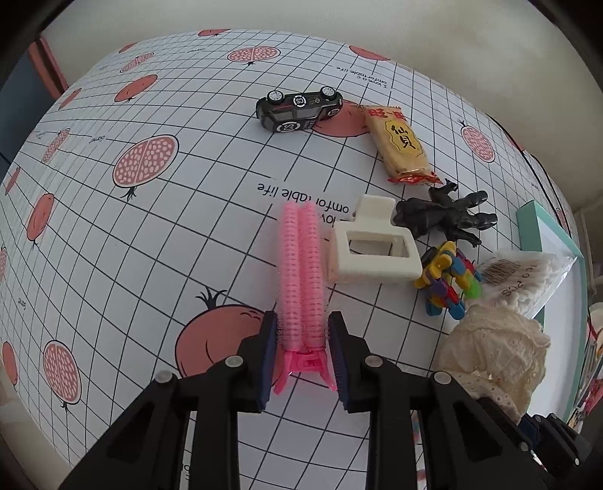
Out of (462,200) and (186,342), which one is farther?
(462,200)

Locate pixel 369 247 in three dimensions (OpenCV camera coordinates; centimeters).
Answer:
(4.3, -0.7, 13.9)

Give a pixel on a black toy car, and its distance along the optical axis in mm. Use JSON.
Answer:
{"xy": [300, 109], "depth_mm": 153}

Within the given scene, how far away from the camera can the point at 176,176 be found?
6.21 inches

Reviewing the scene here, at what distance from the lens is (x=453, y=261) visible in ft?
0.380

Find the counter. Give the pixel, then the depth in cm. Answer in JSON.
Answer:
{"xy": [158, 226], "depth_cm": 14.6}

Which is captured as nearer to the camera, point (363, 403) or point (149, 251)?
point (363, 403)

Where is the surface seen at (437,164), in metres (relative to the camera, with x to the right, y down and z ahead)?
(0.134, -0.094, 0.185)

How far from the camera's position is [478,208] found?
177 millimetres

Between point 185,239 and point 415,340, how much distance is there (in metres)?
0.173

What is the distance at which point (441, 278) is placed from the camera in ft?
0.392

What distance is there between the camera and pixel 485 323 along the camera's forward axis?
96 millimetres

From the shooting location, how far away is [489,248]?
0.166 meters

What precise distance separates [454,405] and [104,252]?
0.231 m

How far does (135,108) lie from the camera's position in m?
0.181

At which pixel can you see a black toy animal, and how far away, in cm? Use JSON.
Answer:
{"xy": [443, 219], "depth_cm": 14.0}

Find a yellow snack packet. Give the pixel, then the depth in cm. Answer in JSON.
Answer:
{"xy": [400, 147], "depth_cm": 15.1}

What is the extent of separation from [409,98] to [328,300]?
0.268 meters

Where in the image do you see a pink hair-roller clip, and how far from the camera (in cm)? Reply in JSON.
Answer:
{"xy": [300, 275], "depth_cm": 12.0}

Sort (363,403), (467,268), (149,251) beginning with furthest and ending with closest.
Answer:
(149,251) → (467,268) → (363,403)

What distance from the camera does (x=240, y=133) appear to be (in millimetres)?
173

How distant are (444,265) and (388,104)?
197 mm
